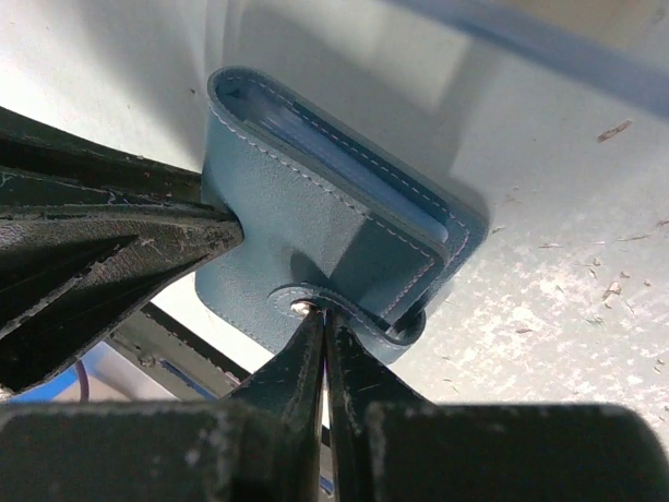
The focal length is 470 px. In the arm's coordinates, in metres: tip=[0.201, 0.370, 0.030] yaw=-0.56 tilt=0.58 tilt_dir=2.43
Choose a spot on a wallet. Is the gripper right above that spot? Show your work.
Wallet: pixel (361, 237)
Going straight down, the gripper lands at: (351, 284)
Offset right in the picture ≈ 0.011 m
Offset up in the picture ≈ 0.039 m
Picture right, in the arm's axes = (cos(yaw), sin(yaw)) = (cos(-0.56), sin(-0.56)) = (0.847, -0.531)
Picture up, in the arm's axes = (-sin(yaw), cos(yaw)) = (0.531, 0.847)
Move = offset right × picture right + offset up × picture up = 0.011 × (0.847, -0.531) + 0.039 × (0.531, 0.847) = (0.030, 0.027) m
Target = tip + move = (0.201, 0.370) + (0.030, 0.027) = (0.231, 0.397) m
Length of the move = √(0.030² + 0.027²) = 0.040 m
Lined up (within 0.02 m)? 0.040 ≥ 0.02, so no
